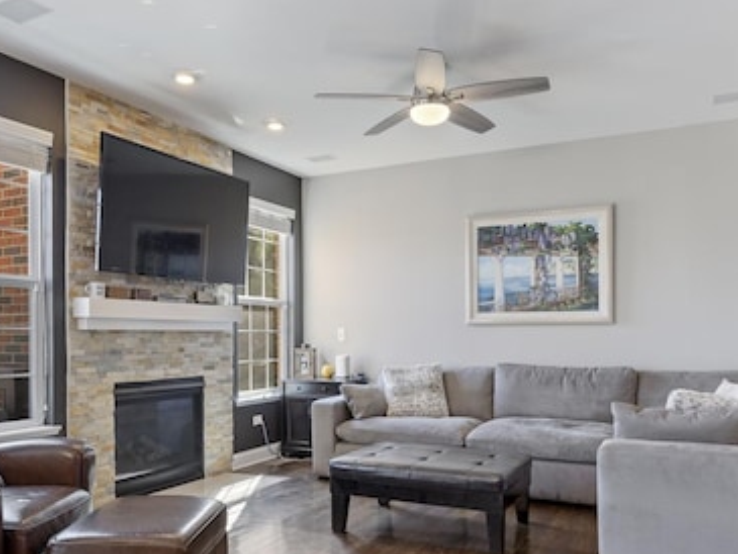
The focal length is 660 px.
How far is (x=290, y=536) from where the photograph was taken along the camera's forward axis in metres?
3.59

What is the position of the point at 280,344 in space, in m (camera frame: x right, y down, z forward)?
(-0.87, 0.67, 6.36)

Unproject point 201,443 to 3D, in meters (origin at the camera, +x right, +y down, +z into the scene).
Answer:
(-1.32, 1.32, 5.06)

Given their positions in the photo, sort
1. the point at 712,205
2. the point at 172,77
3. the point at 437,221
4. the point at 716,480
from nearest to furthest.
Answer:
the point at 716,480 → the point at 172,77 → the point at 712,205 → the point at 437,221

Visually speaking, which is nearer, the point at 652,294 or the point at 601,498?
the point at 601,498

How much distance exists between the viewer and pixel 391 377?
5.47 metres

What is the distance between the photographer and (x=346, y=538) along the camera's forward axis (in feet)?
11.7

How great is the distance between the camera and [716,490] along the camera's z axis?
2.78 meters

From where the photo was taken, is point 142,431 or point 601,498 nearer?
point 601,498

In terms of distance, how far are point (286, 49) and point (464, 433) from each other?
2.85 metres

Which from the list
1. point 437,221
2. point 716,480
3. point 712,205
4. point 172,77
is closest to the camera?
point 716,480

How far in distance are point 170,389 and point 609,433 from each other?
314cm

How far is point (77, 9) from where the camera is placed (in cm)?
331

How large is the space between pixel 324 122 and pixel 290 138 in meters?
0.50

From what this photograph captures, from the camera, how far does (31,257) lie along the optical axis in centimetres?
398

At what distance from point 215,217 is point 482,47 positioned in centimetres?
234

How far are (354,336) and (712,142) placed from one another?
133 inches

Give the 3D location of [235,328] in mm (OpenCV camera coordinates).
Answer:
(-1144, 451, 5579)

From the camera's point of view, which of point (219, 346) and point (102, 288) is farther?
point (219, 346)

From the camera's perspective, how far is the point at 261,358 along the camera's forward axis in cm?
614

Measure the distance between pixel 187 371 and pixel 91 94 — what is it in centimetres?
205

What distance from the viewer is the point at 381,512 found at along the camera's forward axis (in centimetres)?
411

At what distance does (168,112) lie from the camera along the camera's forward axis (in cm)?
480
